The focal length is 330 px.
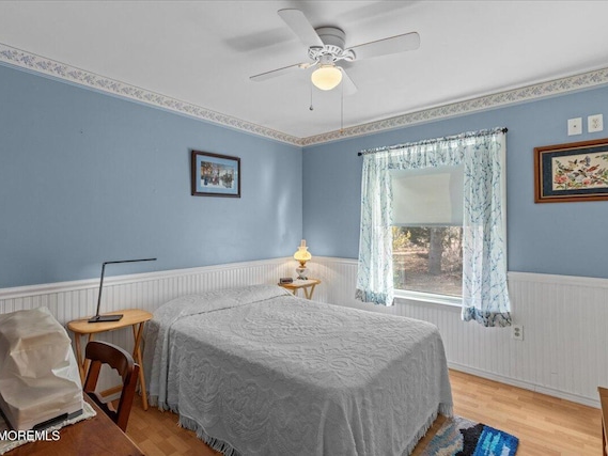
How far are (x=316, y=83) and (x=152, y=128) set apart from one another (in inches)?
70.1

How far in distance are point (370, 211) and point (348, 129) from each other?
1.07 m

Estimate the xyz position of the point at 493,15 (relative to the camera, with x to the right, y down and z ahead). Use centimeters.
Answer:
(109, -123, 195)

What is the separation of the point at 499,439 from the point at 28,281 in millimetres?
3450

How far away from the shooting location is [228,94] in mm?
3067

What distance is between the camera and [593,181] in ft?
8.96

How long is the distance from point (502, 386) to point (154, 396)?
3.02 m

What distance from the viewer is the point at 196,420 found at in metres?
2.22

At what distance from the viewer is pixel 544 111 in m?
2.93

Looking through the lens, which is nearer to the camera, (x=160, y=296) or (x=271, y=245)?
(x=160, y=296)

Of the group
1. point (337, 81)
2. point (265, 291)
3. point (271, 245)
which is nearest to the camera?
point (337, 81)

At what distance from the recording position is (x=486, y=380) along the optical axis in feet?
10.4

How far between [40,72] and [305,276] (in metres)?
3.33

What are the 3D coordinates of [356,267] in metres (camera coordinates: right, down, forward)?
(0.65, 0.49, 4.16)

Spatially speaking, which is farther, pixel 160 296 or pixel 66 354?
pixel 160 296

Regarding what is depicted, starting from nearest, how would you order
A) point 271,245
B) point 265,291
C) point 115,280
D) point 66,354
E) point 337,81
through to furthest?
point 66,354
point 337,81
point 115,280
point 265,291
point 271,245

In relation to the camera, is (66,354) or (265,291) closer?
(66,354)

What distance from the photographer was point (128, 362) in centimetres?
126

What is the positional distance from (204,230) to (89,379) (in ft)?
7.04

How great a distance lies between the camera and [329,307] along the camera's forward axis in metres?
3.13

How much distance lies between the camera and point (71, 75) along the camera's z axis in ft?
8.21

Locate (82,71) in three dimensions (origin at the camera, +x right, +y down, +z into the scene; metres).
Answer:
(-1.72, -1.22, 2.54)

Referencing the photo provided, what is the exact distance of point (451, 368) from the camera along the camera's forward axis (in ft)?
11.2
